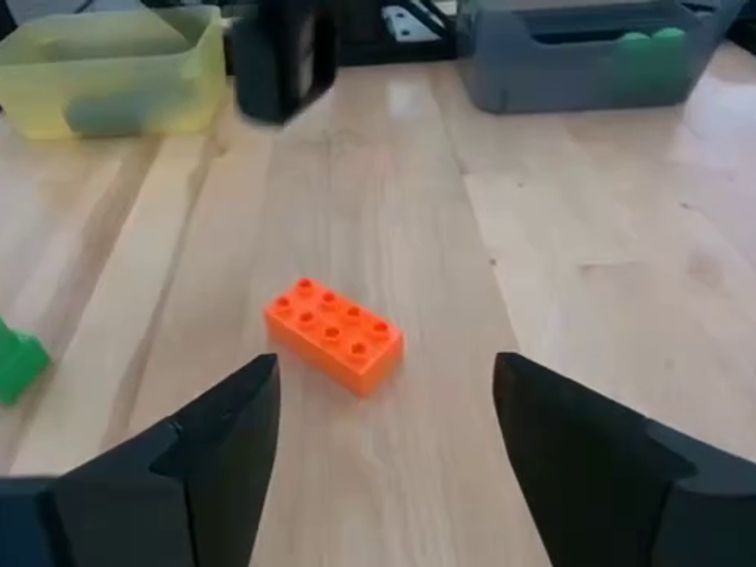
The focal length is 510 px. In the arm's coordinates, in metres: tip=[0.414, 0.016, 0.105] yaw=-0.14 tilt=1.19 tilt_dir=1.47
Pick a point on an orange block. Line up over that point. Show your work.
Orange block: pixel (334, 334)
Spot straight below the gripper: (389, 563)
Gap right in the picture ≈ -0.018 m
Gap up in the picture ≈ 0.091 m
Picture right, in the arm's axes = (cos(yaw), sin(yaw)) = (cos(-0.14), sin(-0.14)) = (0.990, -0.140)
Picture up, in the arm's axes = (-sin(yaw), cos(yaw)) = (0.140, 0.990)
Move = gap right × picture right + gap up × picture up = -0.018 × (0.990, -0.140) + 0.091 × (0.140, 0.990) = (-0.005, 0.093) m
New position = tip + move = (0.414, 0.016) + (-0.005, 0.093) = (0.409, 0.109) m
Distance to move = √((-0.005)² + 0.093²) = 0.093 m
Lined up already (within 0.02 m)? 0.093 ≥ 0.02, so no
